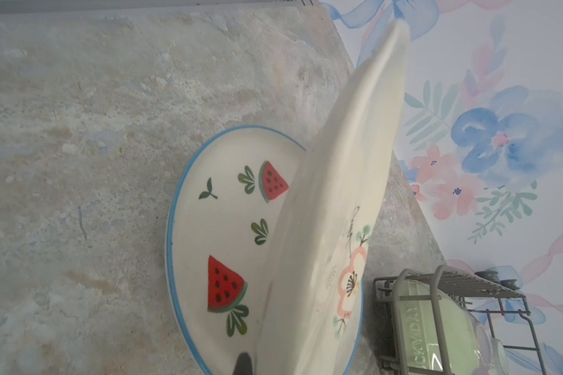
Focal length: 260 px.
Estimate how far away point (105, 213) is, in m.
0.16
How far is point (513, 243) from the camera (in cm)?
47.8
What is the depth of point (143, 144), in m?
0.19
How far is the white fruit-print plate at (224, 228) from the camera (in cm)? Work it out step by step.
Physical size ≈ 15.8 cm
Edge pixels: (193, 356), (251, 125)
Size in the image = sqrt((251 - 193)^2 + (356 - 125)^2) = 238 px
Distance = focal length * physical size / size in the image = 260 * 15.8 / 238 = 17.3 cm
